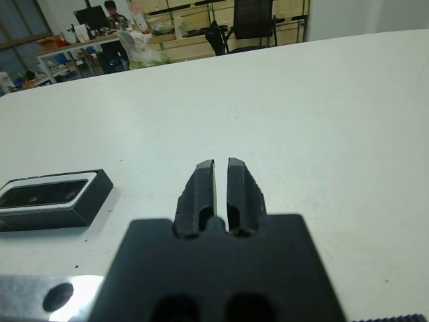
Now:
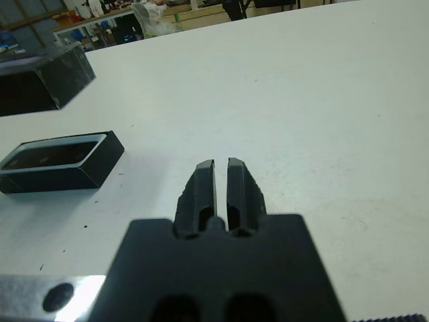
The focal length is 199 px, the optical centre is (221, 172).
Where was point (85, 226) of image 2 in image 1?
[76, 266]
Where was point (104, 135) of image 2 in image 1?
[95, 174]
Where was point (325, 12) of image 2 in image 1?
[296, 51]
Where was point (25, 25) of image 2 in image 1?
[8, 48]
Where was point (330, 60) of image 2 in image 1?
[300, 99]
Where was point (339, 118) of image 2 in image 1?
[308, 155]
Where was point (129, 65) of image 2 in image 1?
[116, 96]
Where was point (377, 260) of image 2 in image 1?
[340, 288]
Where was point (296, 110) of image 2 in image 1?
[271, 147]
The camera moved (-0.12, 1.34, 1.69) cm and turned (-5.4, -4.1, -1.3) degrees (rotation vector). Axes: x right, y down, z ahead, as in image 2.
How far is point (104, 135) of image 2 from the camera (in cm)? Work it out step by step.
Same point in image 1: (95, 174)
Lens distortion: small
Without the rotation = (95, 174) rotated by (5.4, 4.1, 1.3) degrees = (114, 153)
Shift in y = 153 − 135 = 18 px
Pixels from centre = 153 − 172 = -19 px
Depth = (focal length × move down − pixels from centre × move ahead) / shift = (199 × 1.34 − (-19) × 1.69) / 18 = (266.66 − (-32.11)) / 18 = 298.77 / 18 = 16.6 cm
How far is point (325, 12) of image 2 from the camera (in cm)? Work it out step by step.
Same point in image 1: (296, 51)
Lens distortion: small
Without the rotation = (296, 51) rotated by (5.4, 4.1, 1.3) degrees = (322, 21)
Shift in y = 21 − 12 = 9 px, too small to triangulate
Depth ≈ 42.9 cm
